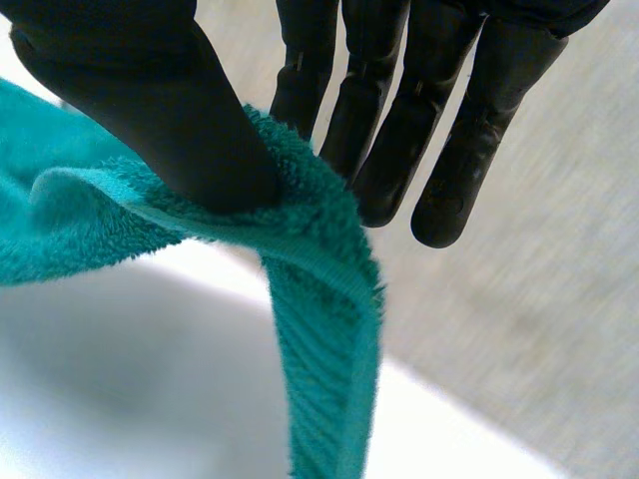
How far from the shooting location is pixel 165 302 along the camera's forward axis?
1.618ft

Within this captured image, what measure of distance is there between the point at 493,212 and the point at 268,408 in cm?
39.2

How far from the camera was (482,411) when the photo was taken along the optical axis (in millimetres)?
566

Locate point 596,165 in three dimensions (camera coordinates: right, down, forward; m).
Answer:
(0.361, -0.092, 0.501)

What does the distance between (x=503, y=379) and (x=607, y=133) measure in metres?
0.35

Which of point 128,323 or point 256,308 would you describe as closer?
point 128,323

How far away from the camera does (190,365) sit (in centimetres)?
41.4

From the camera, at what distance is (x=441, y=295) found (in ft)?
1.89

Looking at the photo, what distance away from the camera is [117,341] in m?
0.39

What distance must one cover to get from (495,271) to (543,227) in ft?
0.28

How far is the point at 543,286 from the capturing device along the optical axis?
0.53m

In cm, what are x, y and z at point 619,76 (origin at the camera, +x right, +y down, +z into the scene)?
(37.1, -19.6, 47.6)

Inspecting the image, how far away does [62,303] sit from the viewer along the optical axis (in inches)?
15.80

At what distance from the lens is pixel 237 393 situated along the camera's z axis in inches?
16.23

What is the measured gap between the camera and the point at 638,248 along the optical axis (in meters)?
0.49

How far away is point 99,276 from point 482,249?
50.5 cm

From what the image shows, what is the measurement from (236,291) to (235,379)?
0.617 ft

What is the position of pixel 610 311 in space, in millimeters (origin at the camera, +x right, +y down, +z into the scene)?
(382, 98, 505)

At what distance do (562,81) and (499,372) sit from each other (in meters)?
0.40
